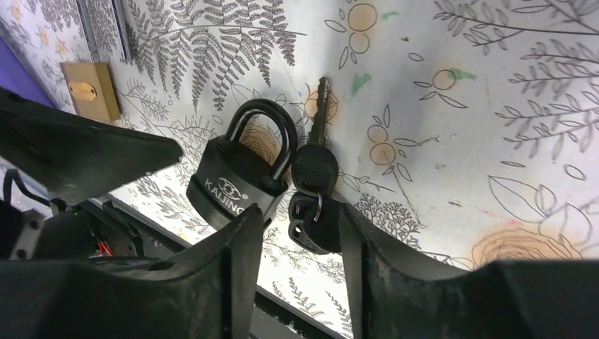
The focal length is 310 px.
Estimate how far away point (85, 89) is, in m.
0.248
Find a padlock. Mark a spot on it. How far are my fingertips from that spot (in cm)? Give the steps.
Where the fingertips would meet: at (300, 210), depth ≈ 14.9 cm
Padlock: at (236, 181), depth ≈ 17.0 cm
Ahead = object depth - fingertip depth = 17.0 - 14.9 = 2.1 cm
Right of the fingertips ≈ -3.6 cm
Down from the fingertips ≈ -1.3 cm
Straight-line distance = sqrt(ahead^2 + right^2 + down^2) = sqrt(2.1^2 + (-3.6)^2 + (-1.3)^2) = 4.4 cm
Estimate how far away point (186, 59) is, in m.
0.192
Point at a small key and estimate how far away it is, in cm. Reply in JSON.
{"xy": [315, 169], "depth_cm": 16.2}
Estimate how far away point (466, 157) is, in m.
0.127
